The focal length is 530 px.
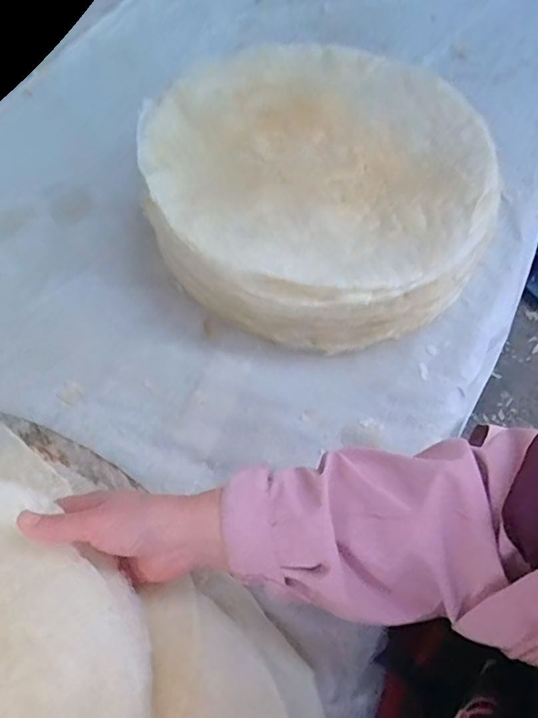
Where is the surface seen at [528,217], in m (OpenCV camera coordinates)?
(0.331, -0.180, 0.675)

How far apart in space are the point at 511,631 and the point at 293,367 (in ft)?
1.051

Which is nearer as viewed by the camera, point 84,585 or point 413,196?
point 84,585

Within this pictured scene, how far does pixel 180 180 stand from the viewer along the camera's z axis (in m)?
0.513

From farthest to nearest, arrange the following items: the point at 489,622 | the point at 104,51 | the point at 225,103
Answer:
the point at 104,51, the point at 225,103, the point at 489,622

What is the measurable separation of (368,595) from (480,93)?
2.550 feet

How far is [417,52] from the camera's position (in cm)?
84.2

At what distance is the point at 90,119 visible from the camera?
2.445ft

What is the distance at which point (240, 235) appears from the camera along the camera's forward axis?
497mm

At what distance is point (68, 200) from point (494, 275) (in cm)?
52.0

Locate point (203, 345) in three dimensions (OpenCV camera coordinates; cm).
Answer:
(-6.8, -1.4, 55.0)

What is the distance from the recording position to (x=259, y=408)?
0.516 meters

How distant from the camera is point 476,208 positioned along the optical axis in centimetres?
51.4

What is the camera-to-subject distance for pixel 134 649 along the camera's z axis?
1.173 feet

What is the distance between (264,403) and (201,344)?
9.5cm

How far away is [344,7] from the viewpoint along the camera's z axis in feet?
2.949

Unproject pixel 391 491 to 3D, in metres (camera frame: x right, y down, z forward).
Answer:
(0.076, 0.082, 0.327)

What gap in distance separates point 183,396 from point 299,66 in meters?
0.406

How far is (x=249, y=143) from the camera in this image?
0.560 metres

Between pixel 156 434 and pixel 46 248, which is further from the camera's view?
pixel 46 248

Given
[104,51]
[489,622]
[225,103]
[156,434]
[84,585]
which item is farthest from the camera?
[104,51]

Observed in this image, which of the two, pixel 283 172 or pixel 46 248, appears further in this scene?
pixel 46 248

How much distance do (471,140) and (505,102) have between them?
12.37 inches
